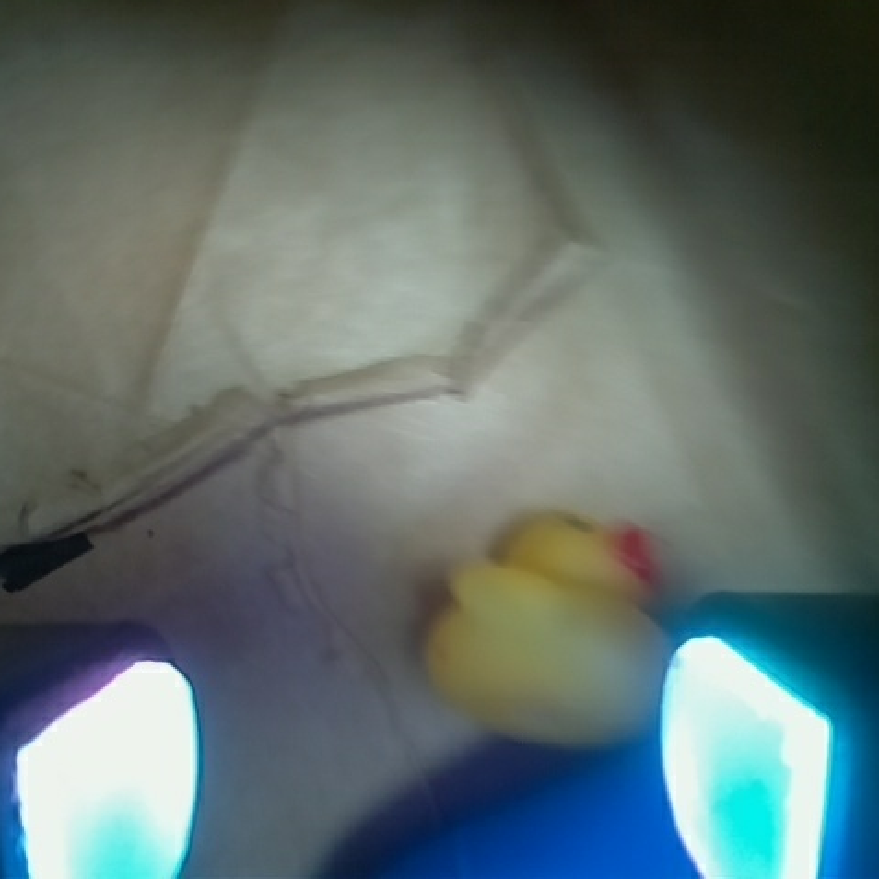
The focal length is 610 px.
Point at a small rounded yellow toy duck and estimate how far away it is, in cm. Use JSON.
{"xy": [546, 649], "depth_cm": 7.6}
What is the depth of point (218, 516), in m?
0.087
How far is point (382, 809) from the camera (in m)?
0.088
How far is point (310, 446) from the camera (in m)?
0.089
